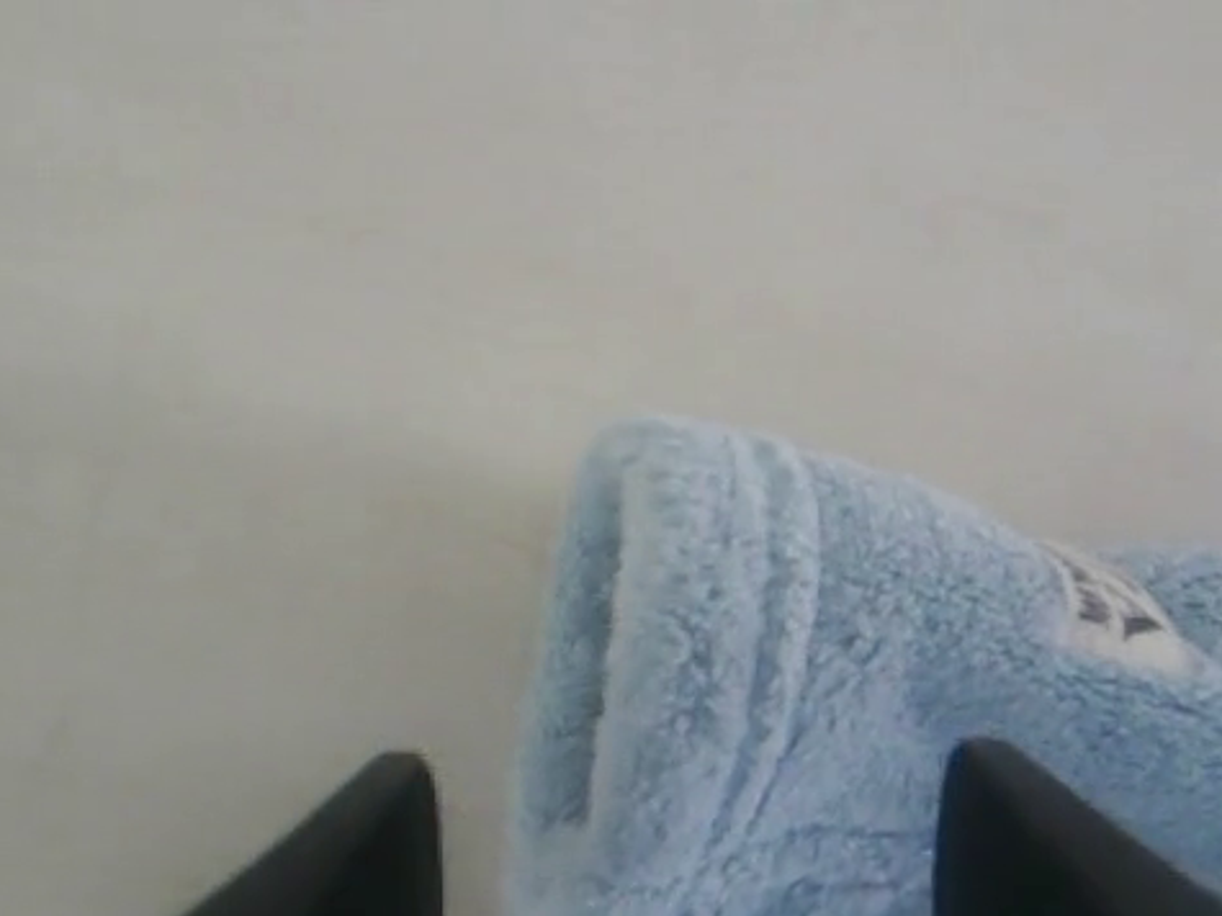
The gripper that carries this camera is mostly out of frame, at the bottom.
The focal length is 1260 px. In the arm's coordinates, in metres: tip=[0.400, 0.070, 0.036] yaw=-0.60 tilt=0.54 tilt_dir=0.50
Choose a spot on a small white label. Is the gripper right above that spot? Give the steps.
Small white label: pixel (1110, 608)
Where the gripper would land: (672, 878)
Error right in the picture ≈ 0.053 m
Error up in the picture ≈ 0.029 m
Picture right, in the arm's axes = (cos(yaw), sin(yaw)) = (cos(-0.60), sin(-0.60)) = (0.825, -0.565)
Picture up, in the arm's axes = (-sin(yaw), cos(yaw)) = (0.565, 0.825)
Move = error right * picture right + error up * picture up = 0.053 * (0.825, -0.565) + 0.029 * (0.565, 0.825) = (0.060, -0.006) m
Goal = tip + move = (0.400, 0.070) + (0.060, -0.006) = (0.460, 0.064) m
Distance to move = sqrt(0.060^2 + (-0.006)^2) = 0.060 m
Lined up (within 0.02 m)? 0.060 >= 0.02, so no
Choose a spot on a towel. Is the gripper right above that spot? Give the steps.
Towel: pixel (747, 876)
Where the gripper would land: (672, 878)
Error right in the picture ≈ 0.011 m
Error up in the picture ≈ -0.001 m
Picture right, in the arm's axes = (cos(yaw), sin(yaw)) = (cos(-0.60), sin(-0.60)) = (0.825, -0.565)
Picture up, in the arm's axes = (-sin(yaw), cos(yaw)) = (0.565, 0.825)
Move = error right * picture right + error up * picture up = 0.011 * (0.825, -0.565) + (-0.001) * (0.565, 0.825) = (0.009, -0.007) m
Goal = tip + move = (0.400, 0.070) + (0.009, -0.007) = (0.409, 0.063) m
Distance to move = sqrt(0.009^2 + (-0.007)^2) = 0.011 m
Lined up (within 0.02 m)? 0.011 < 0.02, so yes
